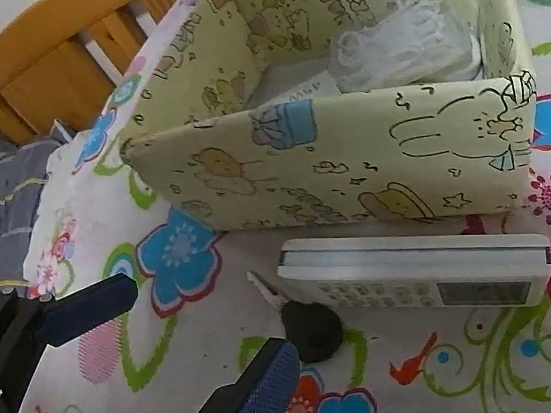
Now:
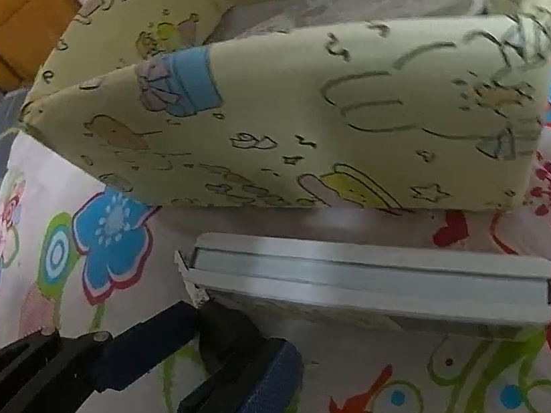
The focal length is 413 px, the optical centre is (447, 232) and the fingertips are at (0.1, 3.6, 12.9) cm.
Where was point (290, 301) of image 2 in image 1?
[360, 291]
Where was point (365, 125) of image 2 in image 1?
[414, 152]
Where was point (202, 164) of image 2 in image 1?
[283, 188]
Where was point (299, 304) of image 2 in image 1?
[366, 292]
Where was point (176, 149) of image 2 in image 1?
[267, 175]
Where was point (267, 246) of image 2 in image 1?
[344, 244]
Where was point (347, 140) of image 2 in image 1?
[400, 163]
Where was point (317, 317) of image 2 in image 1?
[377, 302]
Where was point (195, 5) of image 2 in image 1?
[241, 64]
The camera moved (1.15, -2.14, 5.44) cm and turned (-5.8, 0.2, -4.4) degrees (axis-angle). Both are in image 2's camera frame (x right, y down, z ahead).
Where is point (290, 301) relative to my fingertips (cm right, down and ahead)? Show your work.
In image 1: (360, 291)
Lens distortion: too large to triangulate
Depth by eye ~ 12.0 cm
Right of the camera ~ -4.9 cm
Down from the camera ~ 2.1 cm
Offset = (right, down, depth) - fingertips = (-4.9, 2.1, 12.0) - (0.1, 3.6, 12.9) = (-5.0, -1.5, -0.9) cm
Between the fingers? maybe
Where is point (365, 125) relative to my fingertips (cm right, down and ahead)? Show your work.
In image 1: (414, 152)
Lens distortion: small
With the camera's turn undone = (414, 152) rotated by (5.8, -0.2, 4.4) degrees = (420, 105)
Shift in x = 420 - 365 = 55 px
Pixels from centre = 420 - 447 = -27 px
Depth = (focal length * move right - pixels from centre * move ahead) / shift = (413 * 1.15 - (-27) * 5.44) / 55 = (474.95 - (-146.88)) / 55 = 621.83 / 55 = 11.3 cm
Right of the camera = (x - centre x) * depth / focal length = (365 - 447) * 11.3 / 413 = -2.2 cm
Down from the camera = (y - centre y) * depth / focal length = (125 - 232) * 11.3 / 413 = -2.9 cm
Offset = (right, down, depth) - fingertips = (-2.2, -2.9, 11.3) - (0.1, 3.6, 12.9) = (-2.3, -6.5, -1.6) cm
Between the fingers? no
